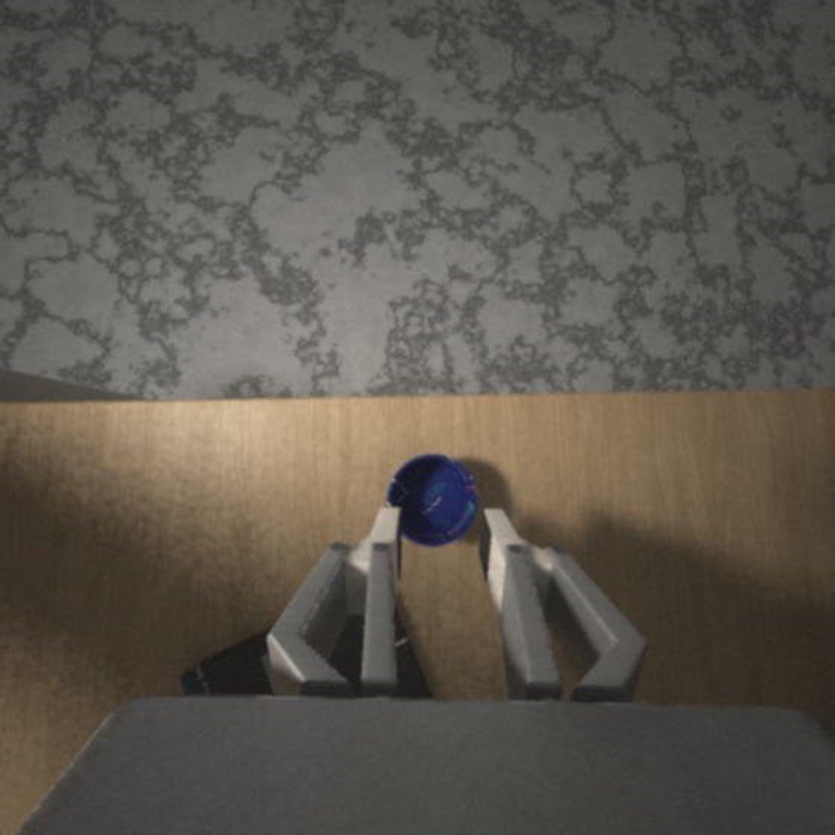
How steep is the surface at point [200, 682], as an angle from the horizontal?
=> Approx. 0 deg.
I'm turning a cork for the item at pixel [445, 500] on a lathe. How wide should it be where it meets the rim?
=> Approx. 5.4 cm.
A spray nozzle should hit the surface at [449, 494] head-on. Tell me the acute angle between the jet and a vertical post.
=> Approx. 0 deg.
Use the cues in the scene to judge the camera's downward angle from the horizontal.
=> Approx. 83 deg.
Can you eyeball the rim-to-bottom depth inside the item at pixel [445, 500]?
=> Approx. 3.0 cm.
